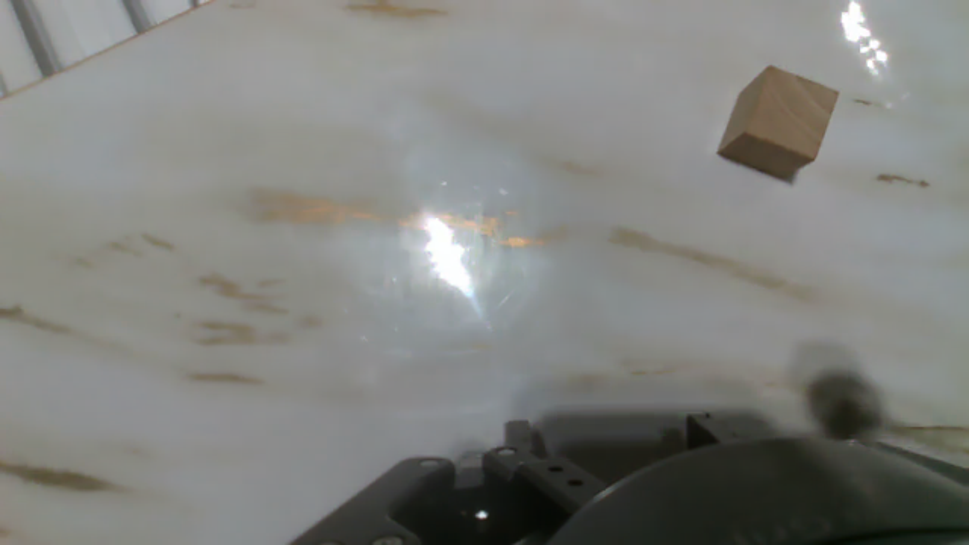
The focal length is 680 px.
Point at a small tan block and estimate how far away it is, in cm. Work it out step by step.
Pixel: (785, 105)
Edge pixels: (761, 169), (796, 76)
Size in the image = √((796 − 761)² + (169 − 76)²) = 99 px
True size ≈ 3.8 cm
Depth = focal length × true size ÷ size in the image = 680 × 3.8 ÷ 99 = 26.1 cm
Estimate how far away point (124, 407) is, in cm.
28.1
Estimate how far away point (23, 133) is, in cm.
29.1
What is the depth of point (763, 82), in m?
0.264
